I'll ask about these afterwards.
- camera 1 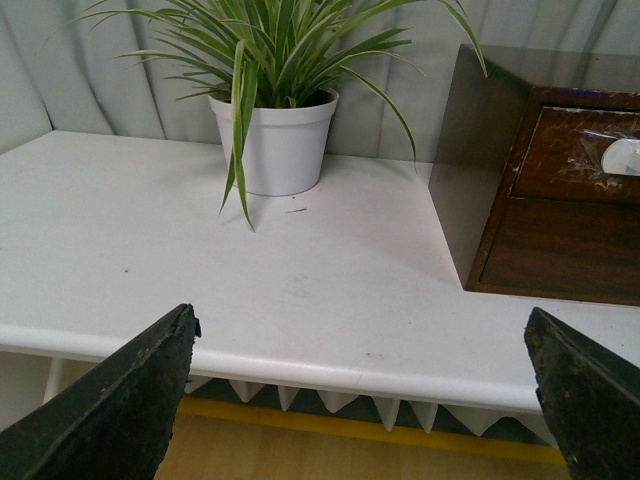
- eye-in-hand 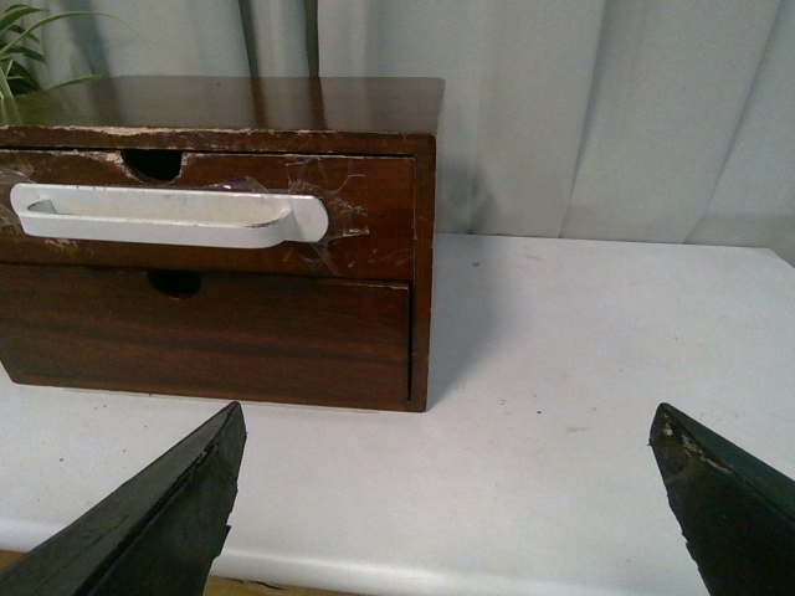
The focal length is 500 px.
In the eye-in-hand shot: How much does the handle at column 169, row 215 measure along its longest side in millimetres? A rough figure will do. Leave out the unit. 193
